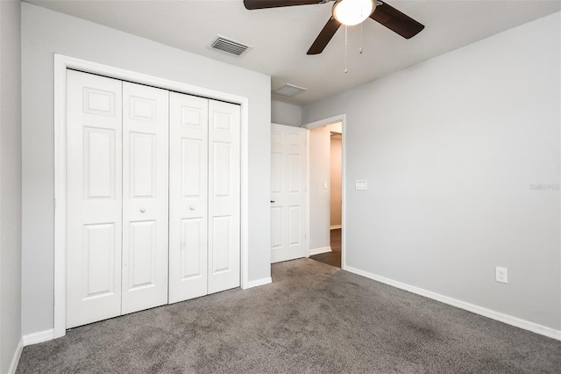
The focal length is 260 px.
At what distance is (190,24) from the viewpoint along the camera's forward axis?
82.5 inches

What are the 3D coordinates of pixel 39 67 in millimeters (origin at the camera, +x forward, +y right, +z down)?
(1884, -1757, -873)

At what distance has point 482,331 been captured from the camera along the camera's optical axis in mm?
2020

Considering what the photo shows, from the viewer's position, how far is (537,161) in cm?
202

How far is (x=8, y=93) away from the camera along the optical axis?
151cm

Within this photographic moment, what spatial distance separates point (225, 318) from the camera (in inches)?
87.2

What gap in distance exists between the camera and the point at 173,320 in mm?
2166

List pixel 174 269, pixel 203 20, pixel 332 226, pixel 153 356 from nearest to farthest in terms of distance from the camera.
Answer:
pixel 153 356
pixel 203 20
pixel 174 269
pixel 332 226

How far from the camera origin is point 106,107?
85.2 inches

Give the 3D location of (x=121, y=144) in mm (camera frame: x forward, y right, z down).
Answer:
(2215, -1366, -365)

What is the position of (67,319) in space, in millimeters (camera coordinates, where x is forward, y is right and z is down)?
(2010, -1656, 1027)

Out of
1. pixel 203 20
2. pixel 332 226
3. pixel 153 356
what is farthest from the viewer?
pixel 332 226

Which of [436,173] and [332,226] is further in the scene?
[332,226]

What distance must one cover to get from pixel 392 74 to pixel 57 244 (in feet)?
11.8

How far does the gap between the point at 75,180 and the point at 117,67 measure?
994 millimetres

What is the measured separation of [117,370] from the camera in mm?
1589

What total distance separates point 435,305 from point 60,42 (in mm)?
3884

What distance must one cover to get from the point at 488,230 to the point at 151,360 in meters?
2.83

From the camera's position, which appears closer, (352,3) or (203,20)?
(352,3)

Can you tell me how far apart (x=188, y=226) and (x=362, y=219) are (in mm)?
2129

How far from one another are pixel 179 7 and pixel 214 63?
0.76m

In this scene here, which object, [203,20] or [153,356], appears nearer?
[153,356]

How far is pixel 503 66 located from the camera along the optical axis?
7.18 ft
